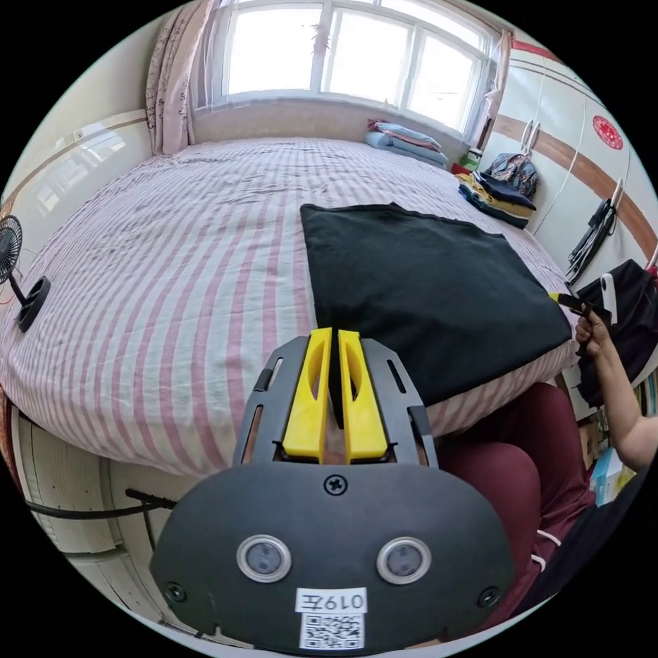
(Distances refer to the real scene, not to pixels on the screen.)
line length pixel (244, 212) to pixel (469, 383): 690 millimetres
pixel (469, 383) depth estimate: 263 millimetres
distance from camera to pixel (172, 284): 316 millimetres
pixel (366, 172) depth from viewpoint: 886 millimetres
